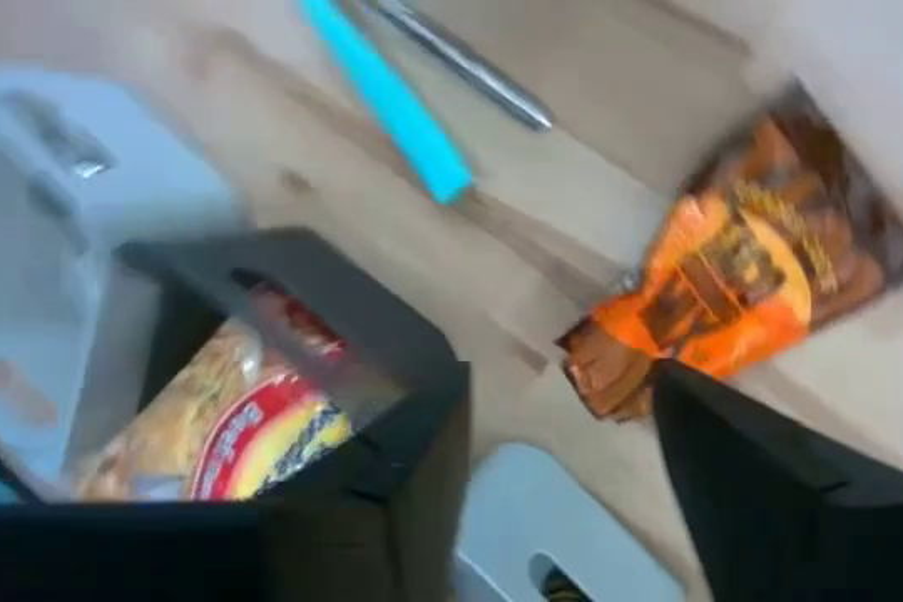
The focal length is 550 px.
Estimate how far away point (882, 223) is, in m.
0.175
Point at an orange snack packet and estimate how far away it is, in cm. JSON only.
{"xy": [743, 276], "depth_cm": 18.6}
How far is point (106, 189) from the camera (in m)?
0.226
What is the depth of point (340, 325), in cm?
22.2
